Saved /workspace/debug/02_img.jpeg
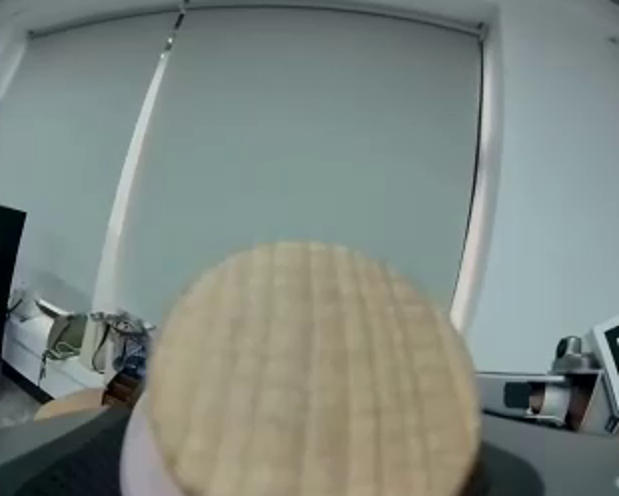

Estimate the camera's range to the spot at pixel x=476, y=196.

That's 1.27 m.

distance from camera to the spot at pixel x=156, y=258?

That's 1.40 m.

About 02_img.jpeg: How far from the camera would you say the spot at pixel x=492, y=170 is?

That's 1.17 m.

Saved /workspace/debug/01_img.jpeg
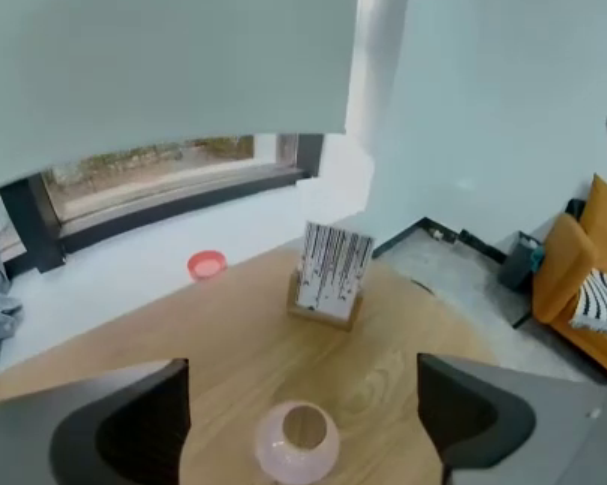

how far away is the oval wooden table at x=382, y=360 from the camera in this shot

Its depth is about 0.27 m.

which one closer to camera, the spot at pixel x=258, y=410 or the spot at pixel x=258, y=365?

The spot at pixel x=258, y=410 is in front.

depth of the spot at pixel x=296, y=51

0.49 m, roughly.

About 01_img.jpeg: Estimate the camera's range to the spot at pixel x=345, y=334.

I'd estimate 0.30 m.

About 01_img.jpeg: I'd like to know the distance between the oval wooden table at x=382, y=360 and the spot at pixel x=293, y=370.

Approximately 0.12 m.

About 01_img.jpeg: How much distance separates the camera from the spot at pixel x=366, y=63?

Maybe 0.59 m.

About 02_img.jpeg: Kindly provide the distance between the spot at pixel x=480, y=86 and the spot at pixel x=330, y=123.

About 0.77 m apart.

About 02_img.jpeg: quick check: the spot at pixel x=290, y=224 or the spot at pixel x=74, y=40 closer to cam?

It's the spot at pixel x=290, y=224.

